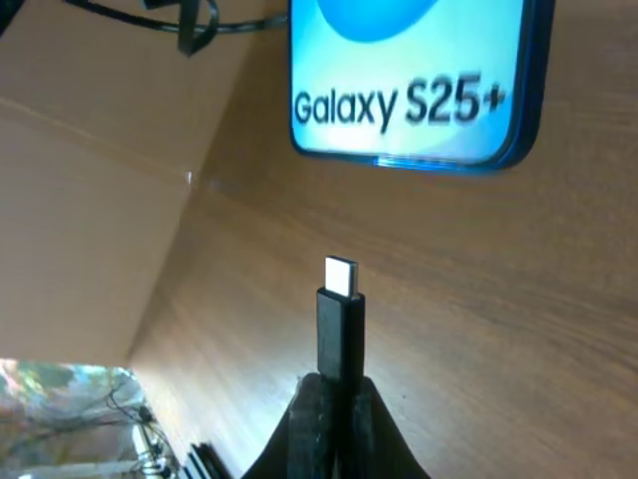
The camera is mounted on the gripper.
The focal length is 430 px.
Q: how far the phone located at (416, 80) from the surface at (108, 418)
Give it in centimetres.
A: That's roughly 259 cm.
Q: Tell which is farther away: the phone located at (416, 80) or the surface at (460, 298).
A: The surface at (460, 298), by depth.
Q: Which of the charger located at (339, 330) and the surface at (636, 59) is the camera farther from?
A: The surface at (636, 59) is further away.
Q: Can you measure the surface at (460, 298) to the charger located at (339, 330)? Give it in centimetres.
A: The distance is about 31 cm.
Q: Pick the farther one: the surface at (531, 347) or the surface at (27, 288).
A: Farther: the surface at (27, 288)
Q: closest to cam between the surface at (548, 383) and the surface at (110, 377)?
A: The surface at (548, 383), it seems.
